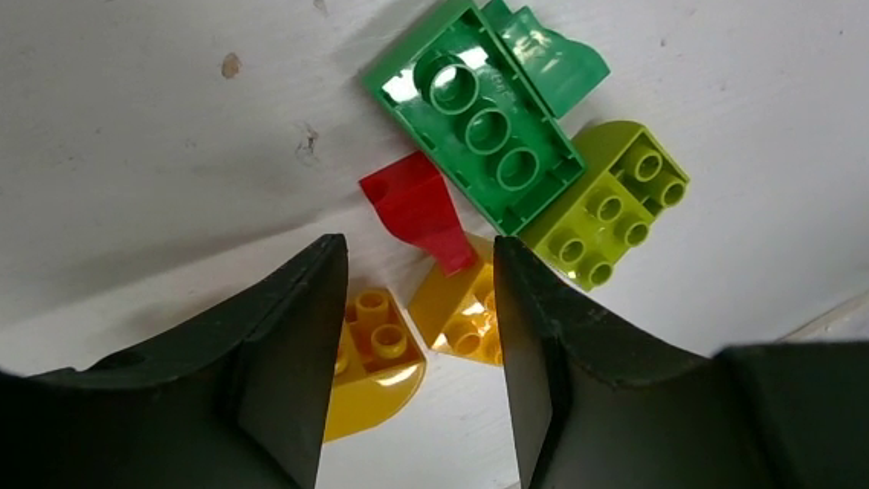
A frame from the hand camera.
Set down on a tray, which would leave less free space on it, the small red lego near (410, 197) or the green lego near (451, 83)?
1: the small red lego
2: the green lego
2
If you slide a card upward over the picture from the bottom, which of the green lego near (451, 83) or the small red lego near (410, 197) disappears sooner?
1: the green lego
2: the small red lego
2
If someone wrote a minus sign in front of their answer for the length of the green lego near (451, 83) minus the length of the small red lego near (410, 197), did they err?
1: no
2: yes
2
